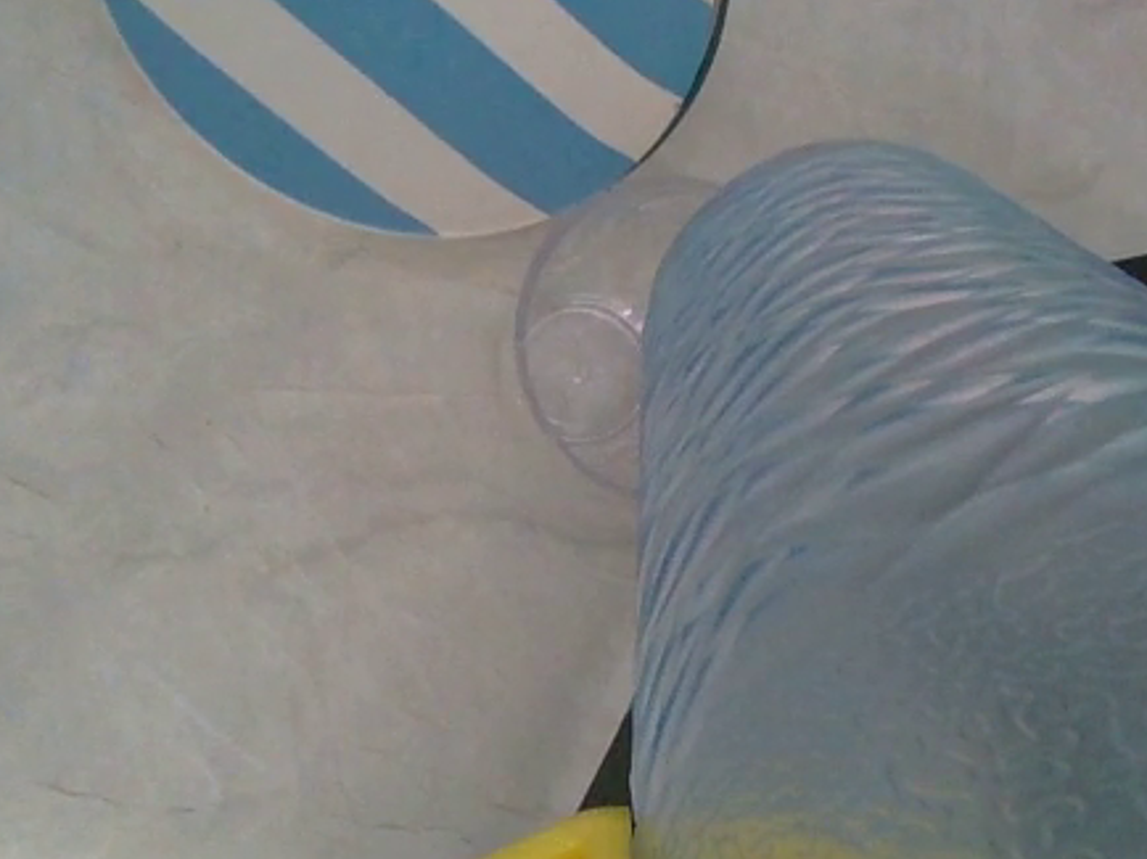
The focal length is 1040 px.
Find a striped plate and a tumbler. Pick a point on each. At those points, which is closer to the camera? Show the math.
Striped plate: at (405, 17), depth ~ 34.1 cm
Tumbler: at (1026, 585), depth ~ 7.3 cm
Depths: 7.3 < 34.1
Closer to the camera: tumbler
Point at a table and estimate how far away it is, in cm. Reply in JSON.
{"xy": [154, 638], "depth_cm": 35.9}
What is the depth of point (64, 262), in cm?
34.7
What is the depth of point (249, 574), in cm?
36.7
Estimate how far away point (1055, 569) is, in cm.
7.3
